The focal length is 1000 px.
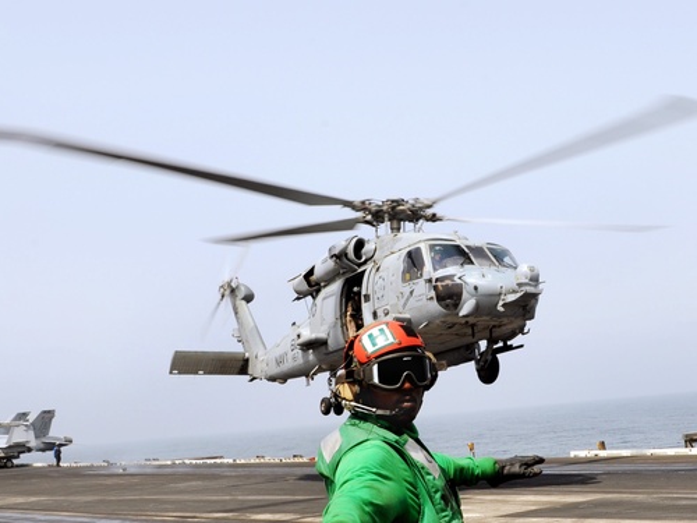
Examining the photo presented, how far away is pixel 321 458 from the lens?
12.5 feet

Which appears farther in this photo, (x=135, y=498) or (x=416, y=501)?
(x=135, y=498)

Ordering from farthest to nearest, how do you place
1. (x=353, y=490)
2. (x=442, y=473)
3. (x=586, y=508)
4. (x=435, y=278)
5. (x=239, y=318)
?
(x=239, y=318) → (x=435, y=278) → (x=586, y=508) → (x=442, y=473) → (x=353, y=490)

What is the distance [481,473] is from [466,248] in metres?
17.7

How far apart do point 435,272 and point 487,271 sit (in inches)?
43.6

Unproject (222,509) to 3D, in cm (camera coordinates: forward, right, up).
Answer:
(2019, -253, -499)

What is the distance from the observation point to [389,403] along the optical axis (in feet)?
12.7

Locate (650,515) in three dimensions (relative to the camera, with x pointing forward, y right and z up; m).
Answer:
(14.18, 4.30, -3.61)

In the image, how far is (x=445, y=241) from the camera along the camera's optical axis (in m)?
22.2

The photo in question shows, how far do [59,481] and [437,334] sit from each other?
1995 centimetres

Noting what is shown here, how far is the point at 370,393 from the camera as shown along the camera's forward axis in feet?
12.8

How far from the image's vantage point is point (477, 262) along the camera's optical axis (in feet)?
70.8

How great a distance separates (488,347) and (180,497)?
8.42m

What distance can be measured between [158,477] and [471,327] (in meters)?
17.2

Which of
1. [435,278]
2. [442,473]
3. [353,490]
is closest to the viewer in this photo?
[353,490]

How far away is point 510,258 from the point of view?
72.7 feet

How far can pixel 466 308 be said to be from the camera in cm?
2071

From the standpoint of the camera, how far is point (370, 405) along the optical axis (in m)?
3.91

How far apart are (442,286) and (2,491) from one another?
61.5ft

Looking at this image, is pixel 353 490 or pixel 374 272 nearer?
pixel 353 490

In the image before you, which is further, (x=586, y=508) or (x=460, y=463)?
(x=586, y=508)

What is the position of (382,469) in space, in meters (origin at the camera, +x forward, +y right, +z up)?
(3.56, 0.12, -0.74)

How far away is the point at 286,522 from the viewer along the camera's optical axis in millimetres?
16852
